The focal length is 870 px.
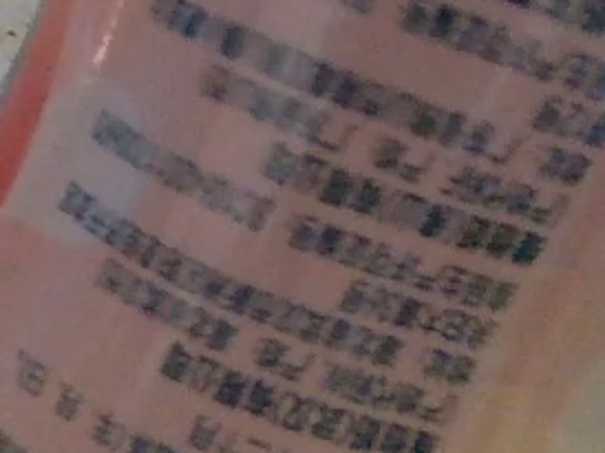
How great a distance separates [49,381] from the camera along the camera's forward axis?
0.064 meters

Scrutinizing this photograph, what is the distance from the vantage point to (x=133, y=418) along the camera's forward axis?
63 mm

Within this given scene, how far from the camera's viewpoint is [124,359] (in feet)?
0.205

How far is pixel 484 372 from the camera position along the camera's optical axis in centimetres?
6.5

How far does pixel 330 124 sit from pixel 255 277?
11 millimetres

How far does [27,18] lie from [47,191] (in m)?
0.061

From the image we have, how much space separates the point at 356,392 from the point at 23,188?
0.027 metres

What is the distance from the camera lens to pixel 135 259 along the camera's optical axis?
0.199ft

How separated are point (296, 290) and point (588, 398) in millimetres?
25

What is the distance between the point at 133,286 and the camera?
61 mm

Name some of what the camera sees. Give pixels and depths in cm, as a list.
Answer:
- pink bottle (387, 129): 5.8 cm

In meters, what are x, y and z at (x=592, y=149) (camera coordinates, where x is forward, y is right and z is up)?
(0.060, 0.019, 0.005)

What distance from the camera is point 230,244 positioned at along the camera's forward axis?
5.9 centimetres

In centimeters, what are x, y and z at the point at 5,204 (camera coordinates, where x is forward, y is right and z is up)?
(6.3, -2.2, 0.1)

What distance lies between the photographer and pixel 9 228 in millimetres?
63
